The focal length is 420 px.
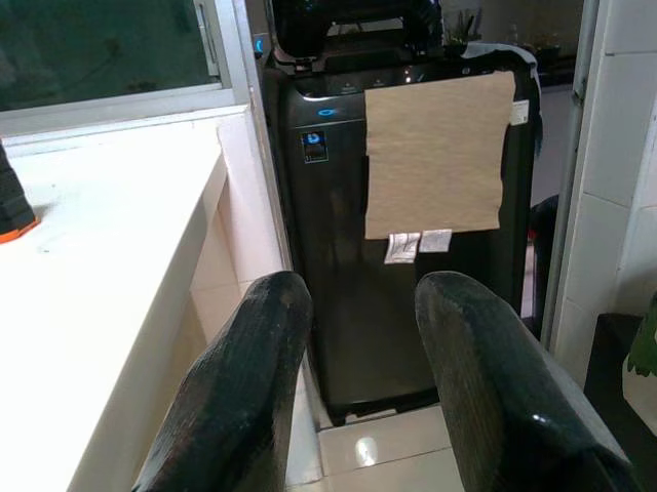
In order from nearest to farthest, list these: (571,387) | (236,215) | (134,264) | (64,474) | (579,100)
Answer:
(571,387) < (64,474) < (134,264) < (236,215) < (579,100)

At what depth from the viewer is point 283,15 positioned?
0.807 meters

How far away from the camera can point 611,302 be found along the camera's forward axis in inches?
34.68

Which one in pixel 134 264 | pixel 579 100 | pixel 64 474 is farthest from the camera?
pixel 579 100

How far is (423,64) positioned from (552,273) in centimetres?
57.1

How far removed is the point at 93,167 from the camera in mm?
528

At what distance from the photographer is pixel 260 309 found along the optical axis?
75 millimetres

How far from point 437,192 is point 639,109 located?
36.7cm

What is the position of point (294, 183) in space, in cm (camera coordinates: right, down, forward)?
(-7.1, -11.5, 79.0)

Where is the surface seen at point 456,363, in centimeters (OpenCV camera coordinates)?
(2.3, 2.2, 7.7)

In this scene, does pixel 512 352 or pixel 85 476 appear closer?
pixel 512 352

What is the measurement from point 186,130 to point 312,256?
0.347 metres

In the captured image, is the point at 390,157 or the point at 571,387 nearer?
the point at 571,387

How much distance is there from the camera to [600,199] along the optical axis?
0.848 metres

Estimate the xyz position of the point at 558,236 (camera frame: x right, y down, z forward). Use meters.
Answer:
(0.514, -0.020, 0.943)

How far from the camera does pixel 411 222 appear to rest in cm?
82.1

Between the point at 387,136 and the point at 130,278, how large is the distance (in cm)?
56.8

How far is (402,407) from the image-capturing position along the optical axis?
3.432ft

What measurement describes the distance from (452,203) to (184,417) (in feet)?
2.647

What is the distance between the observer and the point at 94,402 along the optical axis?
0.173 metres

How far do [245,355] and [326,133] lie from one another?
70.6cm

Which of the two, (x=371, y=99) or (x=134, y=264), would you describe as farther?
(x=371, y=99)

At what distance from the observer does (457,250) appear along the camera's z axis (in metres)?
0.882
